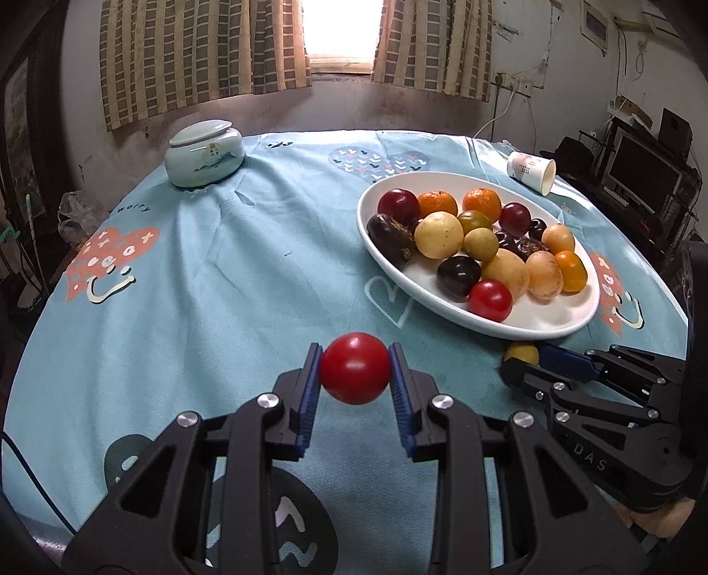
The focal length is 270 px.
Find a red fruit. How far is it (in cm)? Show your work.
Pixel: (355, 366)
Endpoints: (323, 352), (387, 383)
Size in pixels = sqrt((387 - 323)**2 + (383 - 352)**2) = 71 px
True size ~ 2.9 cm
Depth = focal length * true size / size in pixels = 270 * 2.9 / 71 = 11.0 cm
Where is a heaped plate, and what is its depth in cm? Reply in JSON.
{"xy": [532, 320], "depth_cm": 18.5}
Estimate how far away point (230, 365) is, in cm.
15.8
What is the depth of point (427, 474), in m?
0.117
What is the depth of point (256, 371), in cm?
15.8
